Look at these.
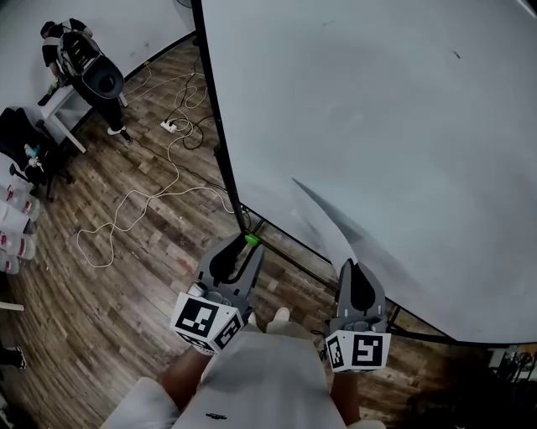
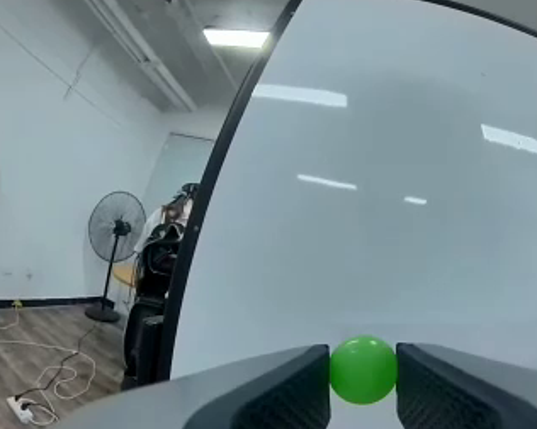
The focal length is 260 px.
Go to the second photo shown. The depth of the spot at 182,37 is 280 cm.
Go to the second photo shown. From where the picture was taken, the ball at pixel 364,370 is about 10 cm away.
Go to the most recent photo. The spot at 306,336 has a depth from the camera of 24 cm.
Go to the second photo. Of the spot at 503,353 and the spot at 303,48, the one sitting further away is the spot at 303,48.
